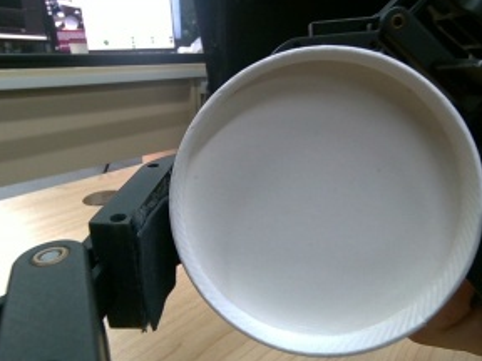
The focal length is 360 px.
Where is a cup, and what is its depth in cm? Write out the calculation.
Location: (327, 199)
Edge pixels: (216, 311), (438, 90)
Apparent span = √((438 − 216)² + (311 − 90)²) = 313 px
Actual span ≈ 6.9 cm
Depth = focal length × actual span ÷ apparent span = 360 × 6.9 ÷ 313 = 7.9 cm
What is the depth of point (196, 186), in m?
0.087
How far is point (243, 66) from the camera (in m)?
1.493
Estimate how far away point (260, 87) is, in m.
0.087
